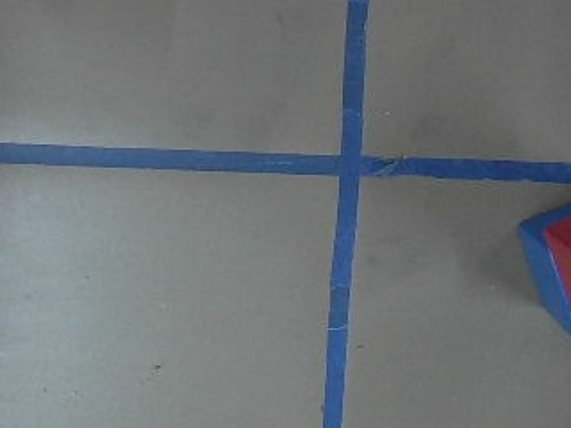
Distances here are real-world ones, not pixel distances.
Find the distance between the spot at (x=471, y=202) and the spot at (x=284, y=205). Round it. Tell me briefly.
Answer: Estimated: 0.09 m.
please estimate depth for the spot at (x=284, y=205)
Round it. Tell me briefly.
Answer: It's about 0.41 m away.
how far is the spot at (x=375, y=296) from the spot at (x=252, y=323) in real life
Round it. Tell me briefly.
Answer: Just about 0.06 m.
The spot at (x=375, y=296) — depth? Round it. Tell me briefly.
Answer: Somewhere near 0.42 m.
What distance separates the spot at (x=134, y=6) from the spot at (x=9, y=213)? Round it. Tell me briefly.
Answer: That's roughly 0.12 m.
